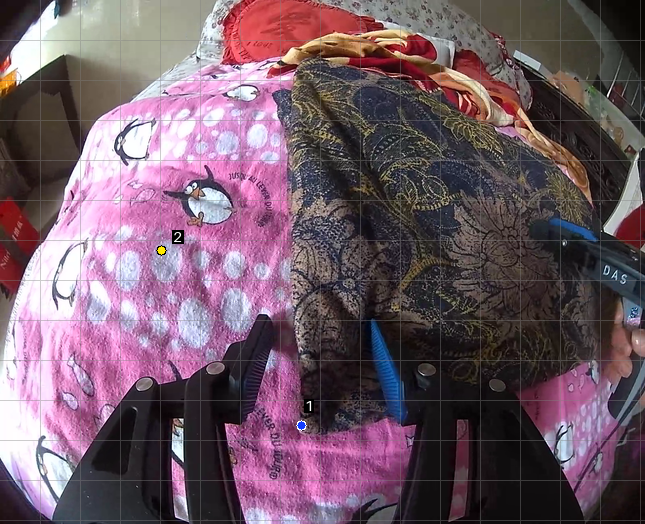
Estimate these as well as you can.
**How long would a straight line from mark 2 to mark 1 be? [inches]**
4.6 in

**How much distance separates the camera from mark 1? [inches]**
3.9 in

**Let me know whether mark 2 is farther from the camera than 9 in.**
no

